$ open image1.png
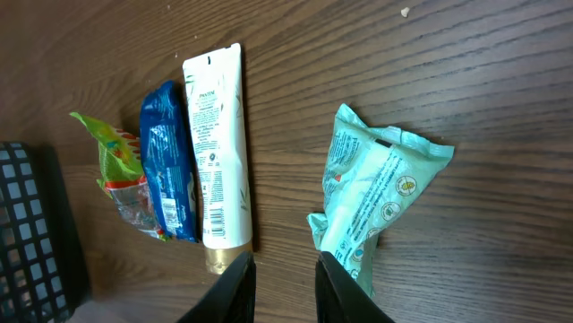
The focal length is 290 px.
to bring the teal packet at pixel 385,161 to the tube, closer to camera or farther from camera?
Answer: Farther.
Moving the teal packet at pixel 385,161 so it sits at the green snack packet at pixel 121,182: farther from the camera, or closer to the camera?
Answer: Farther.
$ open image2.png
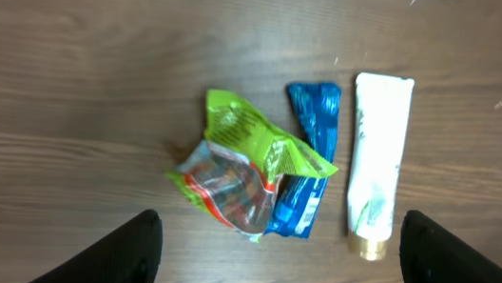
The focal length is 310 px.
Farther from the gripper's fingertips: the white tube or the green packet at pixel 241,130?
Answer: The white tube.
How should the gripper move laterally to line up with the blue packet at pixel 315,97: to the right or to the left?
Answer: Right.
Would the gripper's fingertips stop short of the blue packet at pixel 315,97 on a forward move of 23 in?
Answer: No.
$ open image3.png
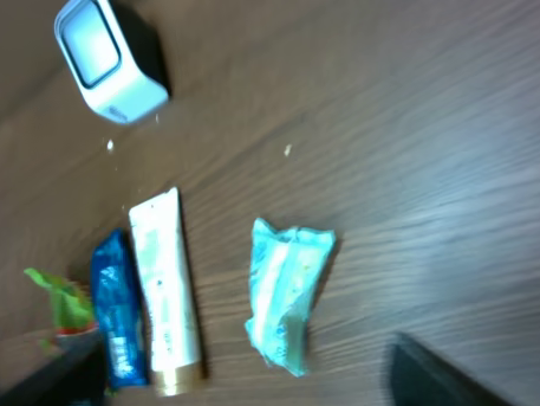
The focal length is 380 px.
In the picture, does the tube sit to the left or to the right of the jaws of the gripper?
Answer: Left.
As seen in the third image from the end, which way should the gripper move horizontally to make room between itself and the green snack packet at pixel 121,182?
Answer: Right.
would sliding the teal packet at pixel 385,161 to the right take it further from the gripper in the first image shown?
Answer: Yes.
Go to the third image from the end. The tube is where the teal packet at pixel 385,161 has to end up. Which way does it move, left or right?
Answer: Left.
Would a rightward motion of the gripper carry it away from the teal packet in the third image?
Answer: No.
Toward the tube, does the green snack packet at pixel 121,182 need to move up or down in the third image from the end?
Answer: Up.
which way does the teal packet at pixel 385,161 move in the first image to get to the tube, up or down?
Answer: Up.
